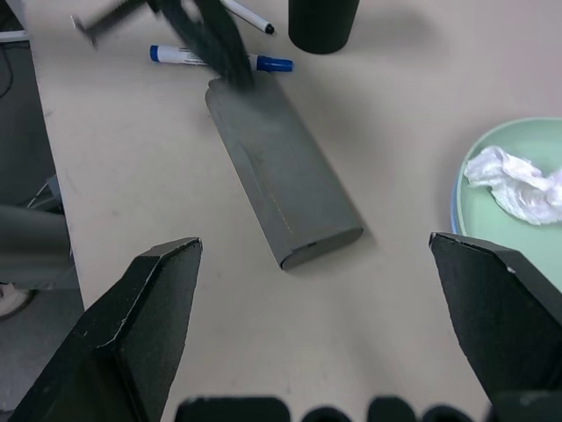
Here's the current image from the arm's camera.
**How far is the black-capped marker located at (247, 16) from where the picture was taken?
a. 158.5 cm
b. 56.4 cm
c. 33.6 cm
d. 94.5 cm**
c

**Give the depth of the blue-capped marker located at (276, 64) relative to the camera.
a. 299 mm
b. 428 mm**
a

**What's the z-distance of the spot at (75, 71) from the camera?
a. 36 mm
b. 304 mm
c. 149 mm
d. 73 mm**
b

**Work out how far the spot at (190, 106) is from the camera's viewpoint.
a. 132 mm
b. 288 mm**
b

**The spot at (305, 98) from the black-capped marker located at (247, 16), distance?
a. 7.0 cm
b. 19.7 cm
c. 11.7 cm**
c

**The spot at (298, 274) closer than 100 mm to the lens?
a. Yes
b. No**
b

